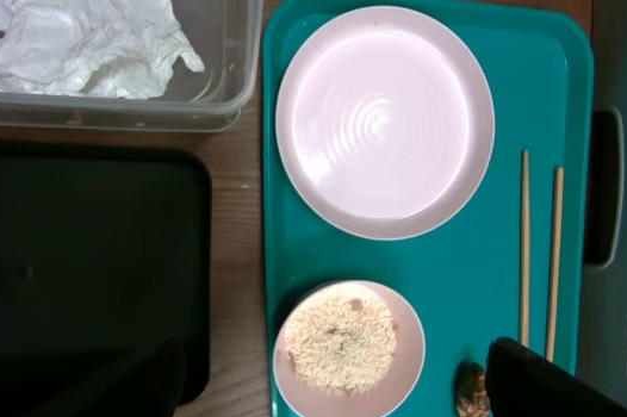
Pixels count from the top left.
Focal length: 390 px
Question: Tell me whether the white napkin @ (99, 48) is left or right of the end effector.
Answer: Left

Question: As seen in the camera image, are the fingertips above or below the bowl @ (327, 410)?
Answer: Above

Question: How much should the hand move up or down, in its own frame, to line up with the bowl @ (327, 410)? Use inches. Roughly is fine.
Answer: Down: 8 inches

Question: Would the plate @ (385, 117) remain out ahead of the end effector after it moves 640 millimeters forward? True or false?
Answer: False

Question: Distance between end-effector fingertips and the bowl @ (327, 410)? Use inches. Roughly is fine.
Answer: ~10 inches

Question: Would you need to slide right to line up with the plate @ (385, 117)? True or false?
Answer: True

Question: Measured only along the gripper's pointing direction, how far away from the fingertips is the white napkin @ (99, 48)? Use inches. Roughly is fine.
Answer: ~8 inches

